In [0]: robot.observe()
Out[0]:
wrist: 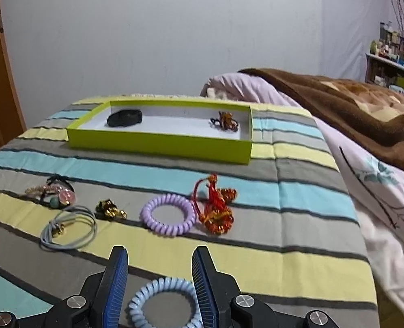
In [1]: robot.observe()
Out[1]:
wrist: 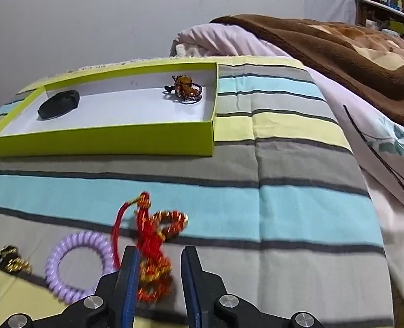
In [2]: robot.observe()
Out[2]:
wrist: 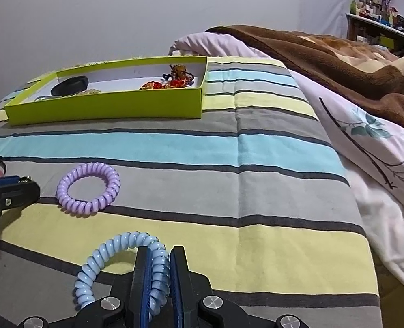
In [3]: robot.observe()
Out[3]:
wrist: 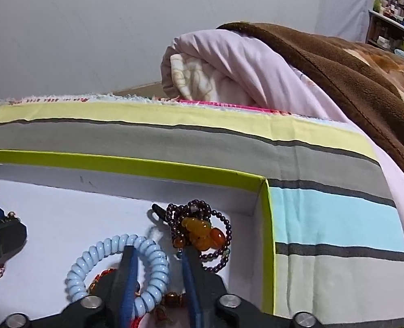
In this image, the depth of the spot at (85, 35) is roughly 91.8 centimeters.
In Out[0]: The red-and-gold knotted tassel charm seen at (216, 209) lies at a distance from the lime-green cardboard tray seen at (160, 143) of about 13.4 centimeters.
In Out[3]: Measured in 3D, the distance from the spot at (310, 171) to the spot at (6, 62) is 122.8 centimeters.
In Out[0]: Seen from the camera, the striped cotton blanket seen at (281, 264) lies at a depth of 19.1 centimeters.
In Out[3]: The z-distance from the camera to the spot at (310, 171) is 18.7 centimeters.
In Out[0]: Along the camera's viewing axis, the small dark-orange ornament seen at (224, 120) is 40.9 centimeters out.
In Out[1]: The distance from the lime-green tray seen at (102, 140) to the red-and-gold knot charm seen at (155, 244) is 11.4 centimeters.
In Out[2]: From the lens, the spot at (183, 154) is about 21.1 centimeters away.
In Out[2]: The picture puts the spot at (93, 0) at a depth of 103.0 centimeters.
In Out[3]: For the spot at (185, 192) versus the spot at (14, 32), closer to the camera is the spot at (185, 192).
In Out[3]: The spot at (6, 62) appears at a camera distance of 80.4 centimeters.
